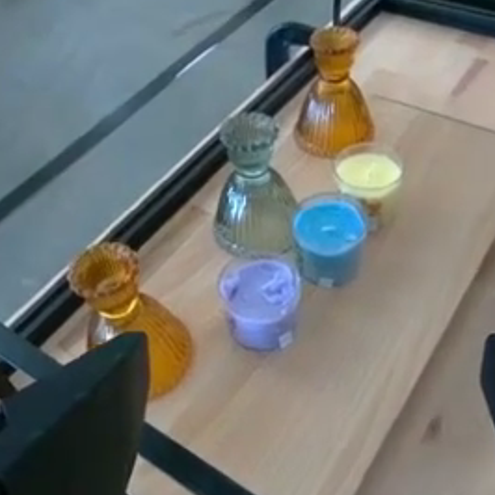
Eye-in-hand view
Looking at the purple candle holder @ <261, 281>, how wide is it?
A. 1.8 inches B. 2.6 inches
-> A
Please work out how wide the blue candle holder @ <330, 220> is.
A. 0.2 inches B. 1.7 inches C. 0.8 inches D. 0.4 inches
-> B
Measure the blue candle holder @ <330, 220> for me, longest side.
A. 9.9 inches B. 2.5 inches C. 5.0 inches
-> B
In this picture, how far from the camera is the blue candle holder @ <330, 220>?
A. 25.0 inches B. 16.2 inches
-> B
